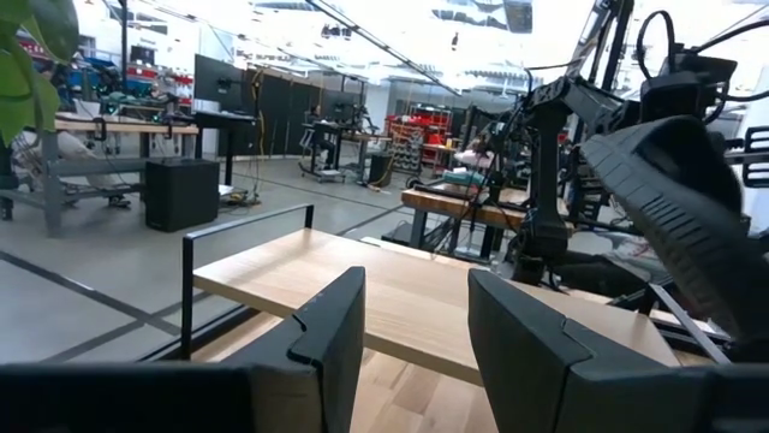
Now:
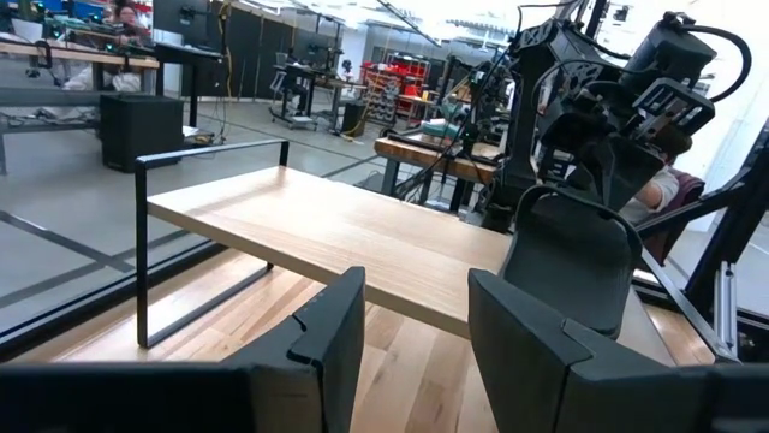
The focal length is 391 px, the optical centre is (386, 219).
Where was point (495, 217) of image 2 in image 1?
[527, 268]
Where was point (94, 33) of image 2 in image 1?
[143, 107]
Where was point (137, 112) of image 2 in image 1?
[178, 175]
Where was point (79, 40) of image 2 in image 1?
[130, 113]
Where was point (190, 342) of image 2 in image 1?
hidden
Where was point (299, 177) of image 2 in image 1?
[325, 238]
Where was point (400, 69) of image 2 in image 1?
[423, 119]
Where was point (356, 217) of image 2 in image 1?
[384, 278]
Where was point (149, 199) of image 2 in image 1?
[195, 272]
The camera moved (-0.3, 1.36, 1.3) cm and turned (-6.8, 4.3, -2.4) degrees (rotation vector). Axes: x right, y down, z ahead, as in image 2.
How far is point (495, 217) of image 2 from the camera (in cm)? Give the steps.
Match in image 1: (527, 268)
Lens distortion: small
With the camera's turn undone = (527, 268) rotated by (6.8, -4.3, 2.4) degrees = (492, 226)
Shift in y = 226 - 217 = 9 px, too small to triangulate
Estimated depth ≈ 75.3 cm
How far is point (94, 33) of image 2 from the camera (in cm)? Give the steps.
Match in image 1: (143, 107)
Lens distortion: small
With the camera's turn undone = (143, 107) rotated by (6.8, -4.3, 2.4) degrees = (94, 35)
Shift in y = 35 - 33 = 2 px, too small to triangulate
Estimated depth ≈ 318.9 cm
